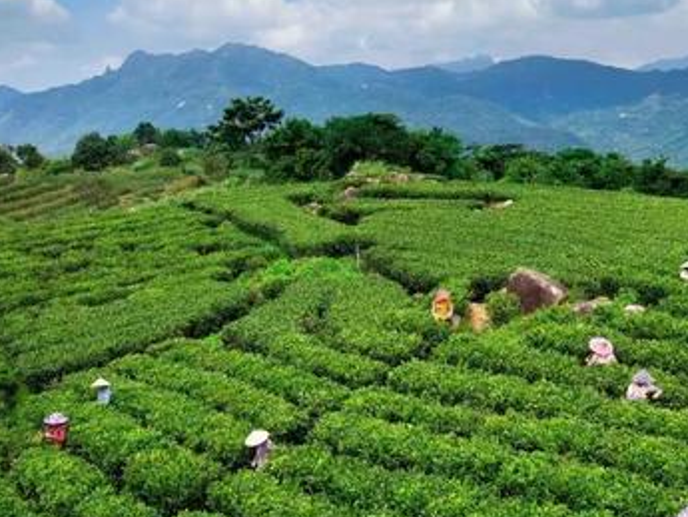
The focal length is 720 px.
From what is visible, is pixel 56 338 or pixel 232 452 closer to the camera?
pixel 232 452

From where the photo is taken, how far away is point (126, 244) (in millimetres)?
40819

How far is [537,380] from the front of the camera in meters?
18.8

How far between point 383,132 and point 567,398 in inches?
2362

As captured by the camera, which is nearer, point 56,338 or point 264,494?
point 264,494

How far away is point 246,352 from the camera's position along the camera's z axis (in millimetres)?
23905

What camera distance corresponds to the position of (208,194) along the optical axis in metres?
55.7

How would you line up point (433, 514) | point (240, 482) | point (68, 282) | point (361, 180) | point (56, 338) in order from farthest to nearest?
point (361, 180) → point (68, 282) → point (56, 338) → point (240, 482) → point (433, 514)

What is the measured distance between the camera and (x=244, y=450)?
17458mm

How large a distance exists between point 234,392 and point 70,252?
2220cm

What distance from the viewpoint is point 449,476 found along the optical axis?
15.0m

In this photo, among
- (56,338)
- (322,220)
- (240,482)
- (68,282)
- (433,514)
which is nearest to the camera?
(433,514)

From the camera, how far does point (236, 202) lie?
162 feet

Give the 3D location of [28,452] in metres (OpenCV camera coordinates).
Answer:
(-7.92, 4.98, 19.09)

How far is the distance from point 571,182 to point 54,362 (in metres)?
46.9

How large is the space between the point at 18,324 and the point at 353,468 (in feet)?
62.0

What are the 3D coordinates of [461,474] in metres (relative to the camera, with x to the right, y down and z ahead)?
(2.53, 4.64, 14.91)

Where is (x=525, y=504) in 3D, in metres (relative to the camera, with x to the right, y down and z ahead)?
(3.58, 4.84, 13.48)

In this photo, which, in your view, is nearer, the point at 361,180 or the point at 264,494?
the point at 264,494

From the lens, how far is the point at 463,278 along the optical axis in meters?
27.7

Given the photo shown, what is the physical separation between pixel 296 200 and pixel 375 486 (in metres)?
37.5

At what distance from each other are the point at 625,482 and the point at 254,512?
7.61 metres

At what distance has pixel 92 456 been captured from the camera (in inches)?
729
